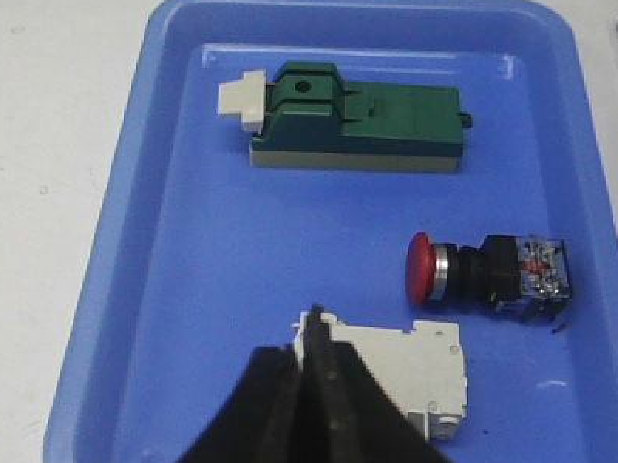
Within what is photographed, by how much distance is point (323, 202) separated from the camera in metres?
0.424

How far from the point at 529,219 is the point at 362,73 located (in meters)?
0.142

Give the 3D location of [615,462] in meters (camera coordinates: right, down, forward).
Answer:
(0.132, 0.099, 0.331)

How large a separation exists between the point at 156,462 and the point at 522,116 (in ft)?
0.944

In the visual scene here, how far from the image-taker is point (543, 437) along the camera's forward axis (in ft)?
1.161

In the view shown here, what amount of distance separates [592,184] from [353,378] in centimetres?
33.1

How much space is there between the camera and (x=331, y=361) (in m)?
0.111

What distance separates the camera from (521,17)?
0.470 m

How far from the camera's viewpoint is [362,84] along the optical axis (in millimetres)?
432

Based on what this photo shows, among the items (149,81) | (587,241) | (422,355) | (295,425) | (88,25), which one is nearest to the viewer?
(295,425)

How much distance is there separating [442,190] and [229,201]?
12.1 cm

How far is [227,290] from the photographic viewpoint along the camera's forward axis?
392 mm

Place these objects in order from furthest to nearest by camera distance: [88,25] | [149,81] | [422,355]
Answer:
[88,25] > [149,81] > [422,355]

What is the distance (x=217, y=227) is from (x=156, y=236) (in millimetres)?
33

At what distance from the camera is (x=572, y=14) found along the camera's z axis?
51.3cm

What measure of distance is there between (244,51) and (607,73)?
0.232m

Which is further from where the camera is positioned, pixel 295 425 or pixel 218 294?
pixel 218 294

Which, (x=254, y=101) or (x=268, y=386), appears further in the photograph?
(x=254, y=101)

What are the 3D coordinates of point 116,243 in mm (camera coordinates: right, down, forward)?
(-97, 6, 380)

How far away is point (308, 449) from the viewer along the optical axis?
108mm

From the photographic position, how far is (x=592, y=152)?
412 mm

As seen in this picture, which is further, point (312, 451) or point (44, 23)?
point (44, 23)

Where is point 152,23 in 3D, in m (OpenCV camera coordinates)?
(-0.096, -0.127, 0.463)
